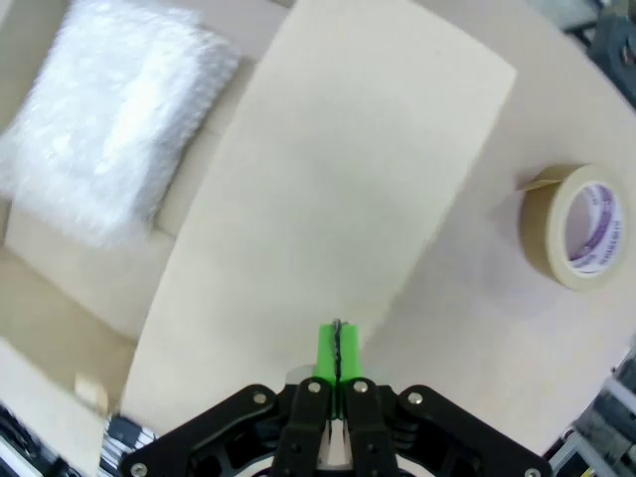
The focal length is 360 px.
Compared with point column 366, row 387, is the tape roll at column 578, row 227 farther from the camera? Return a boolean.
true
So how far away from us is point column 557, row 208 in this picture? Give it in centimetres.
23.0 cm or so.
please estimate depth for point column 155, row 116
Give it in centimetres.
Around 21.0 cm.
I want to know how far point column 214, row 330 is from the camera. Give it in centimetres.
20.0 cm, roughly.
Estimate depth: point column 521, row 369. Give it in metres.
The depth is 0.311 m.
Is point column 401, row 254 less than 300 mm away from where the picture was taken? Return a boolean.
true
